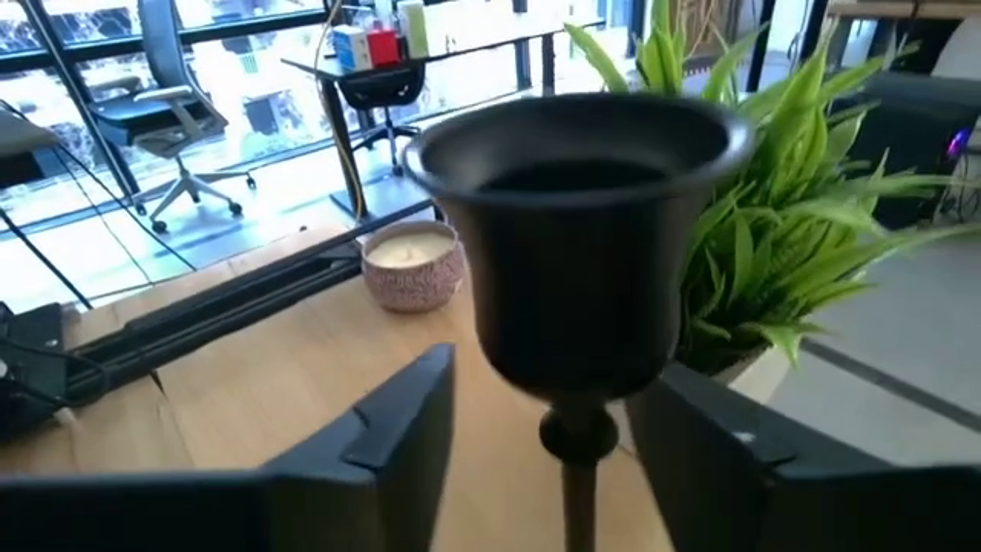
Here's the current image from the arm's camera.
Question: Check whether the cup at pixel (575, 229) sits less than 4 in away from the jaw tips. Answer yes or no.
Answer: Yes

